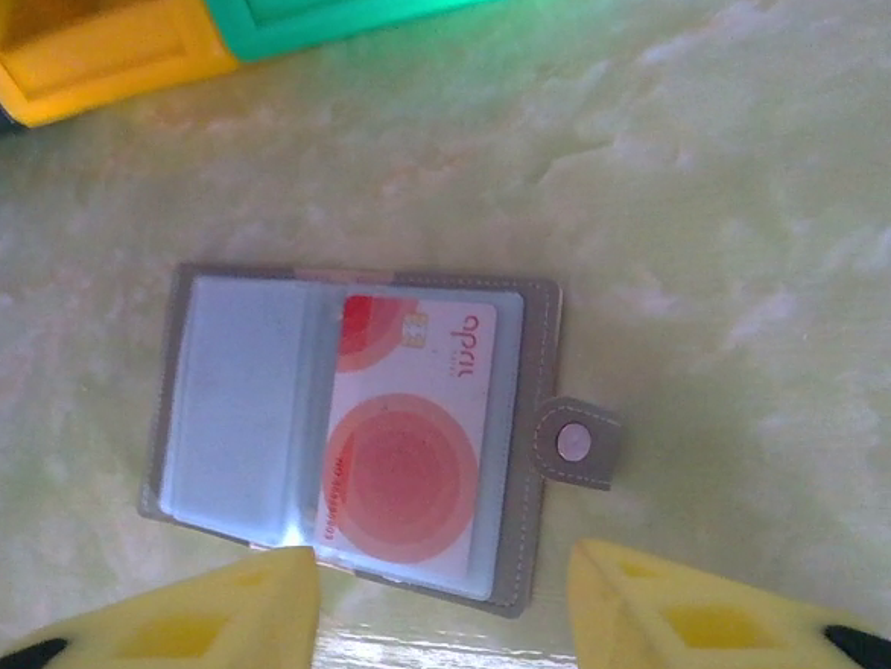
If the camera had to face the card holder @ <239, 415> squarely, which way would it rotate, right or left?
Left

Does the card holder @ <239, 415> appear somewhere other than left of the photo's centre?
No

